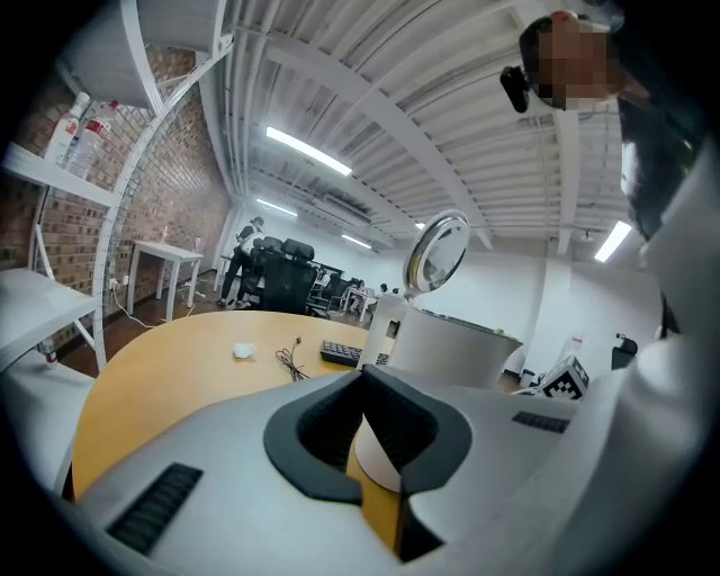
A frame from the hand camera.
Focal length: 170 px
(1) Point (482, 242) is how far from the camera (centimetres)? Leave out the unit.
Solution: 339
(2) Give the depth of point (365, 325) relative to the camera. Report lengths in centimetres. Leave out the unit.
Solution: 406
(3) So how far is point (482, 242) from point (365, 325) (centimetres)? Leave out the unit.
Solution: 341
(4) Depth reading at point (488, 295) (centimetres)? Leave out the unit.
Solution: 315
(5) Which object, point (219, 204) or point (491, 200), has more distance to the camera?
Solution: point (219, 204)
(6) Depth estimate for point (218, 169), please. Report lengths in centimetres. Leave out the unit.
Solution: 223
(7) Can you estimate how far point (218, 169) is from point (488, 295) (centimetres)? Leave out the unit.
Solution: 596
(8) I'd like the distance from the camera to point (483, 191). Report lengths in centimetres. Leave out the unit.
Solution: 209
